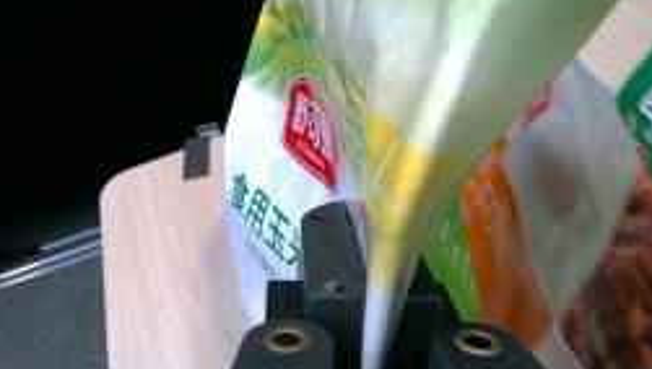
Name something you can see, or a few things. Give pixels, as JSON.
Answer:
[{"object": "green pouch", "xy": [419, 89]}]

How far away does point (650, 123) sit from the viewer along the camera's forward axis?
0.272m

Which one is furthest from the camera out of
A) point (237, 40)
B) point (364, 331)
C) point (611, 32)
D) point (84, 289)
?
point (84, 289)

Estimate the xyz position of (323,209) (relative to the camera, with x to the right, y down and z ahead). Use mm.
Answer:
(-1, 5, 109)

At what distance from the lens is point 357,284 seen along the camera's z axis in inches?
3.18

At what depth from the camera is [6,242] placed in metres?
1.224

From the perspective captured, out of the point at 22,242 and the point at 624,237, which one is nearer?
the point at 624,237

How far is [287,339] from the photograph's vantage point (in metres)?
0.072

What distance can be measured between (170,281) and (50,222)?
0.966 m

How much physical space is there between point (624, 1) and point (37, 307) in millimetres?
1188

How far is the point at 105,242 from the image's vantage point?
1.389 ft

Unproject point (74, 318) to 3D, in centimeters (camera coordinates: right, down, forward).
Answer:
(-53.1, 28.2, 114.7)

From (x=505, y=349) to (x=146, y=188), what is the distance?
0.418 metres

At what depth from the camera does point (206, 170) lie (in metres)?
0.453

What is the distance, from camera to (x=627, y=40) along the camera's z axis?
1.495ft

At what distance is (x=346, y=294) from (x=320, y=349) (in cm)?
1.2

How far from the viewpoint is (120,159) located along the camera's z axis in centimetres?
108.0
